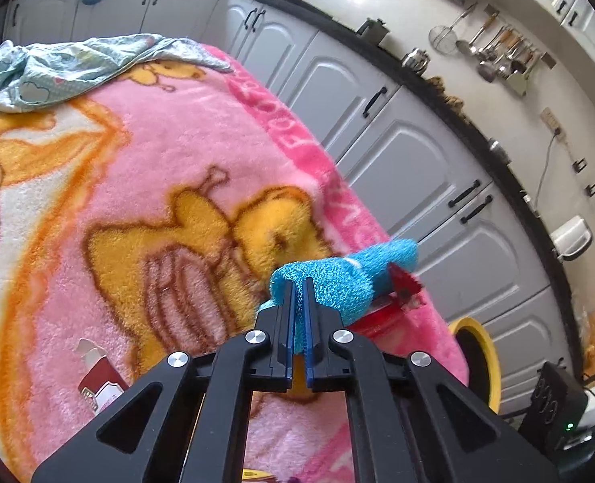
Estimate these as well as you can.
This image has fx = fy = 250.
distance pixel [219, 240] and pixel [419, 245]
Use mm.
approximately 741 millimetres
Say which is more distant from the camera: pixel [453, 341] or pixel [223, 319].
pixel [453, 341]
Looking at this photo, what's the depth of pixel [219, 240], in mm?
approximately 182 millimetres
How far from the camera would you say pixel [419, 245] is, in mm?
approximately 757 millimetres
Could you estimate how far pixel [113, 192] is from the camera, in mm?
approximately 150 millimetres
